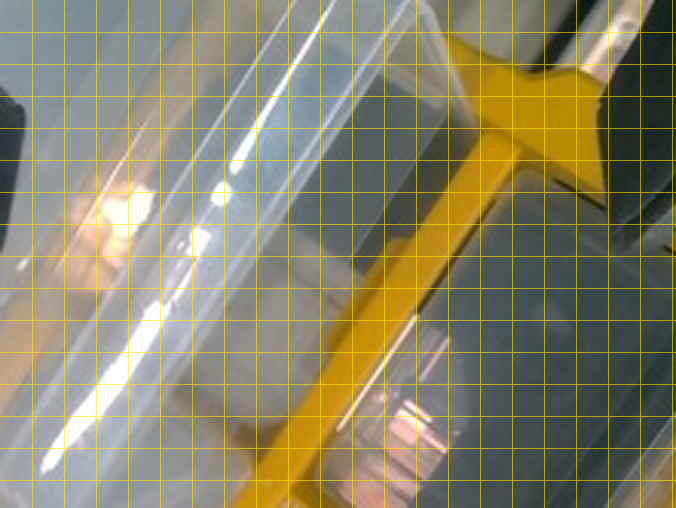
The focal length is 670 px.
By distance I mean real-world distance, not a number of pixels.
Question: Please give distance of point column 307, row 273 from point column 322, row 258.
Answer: roughly 0.7 cm

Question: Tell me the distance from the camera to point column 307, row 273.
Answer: roughly 19.9 cm

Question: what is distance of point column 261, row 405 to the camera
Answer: roughly 19.9 cm

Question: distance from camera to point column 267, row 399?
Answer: roughly 19.8 cm

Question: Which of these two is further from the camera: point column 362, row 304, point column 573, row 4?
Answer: point column 573, row 4

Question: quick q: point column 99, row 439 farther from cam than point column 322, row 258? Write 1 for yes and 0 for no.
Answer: 0

